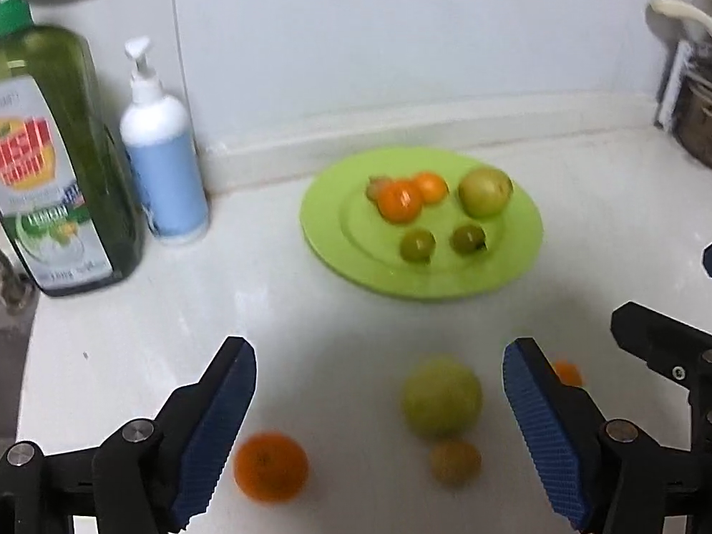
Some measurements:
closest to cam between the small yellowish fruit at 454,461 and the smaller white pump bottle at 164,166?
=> The small yellowish fruit.
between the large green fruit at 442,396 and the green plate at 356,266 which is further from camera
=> The green plate.
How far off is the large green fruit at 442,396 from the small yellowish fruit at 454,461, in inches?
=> About 1.5 in.
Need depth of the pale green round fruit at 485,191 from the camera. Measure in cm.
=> About 38.7 cm.
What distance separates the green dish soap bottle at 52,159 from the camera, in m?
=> About 0.244 m.
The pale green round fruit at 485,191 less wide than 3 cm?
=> No.
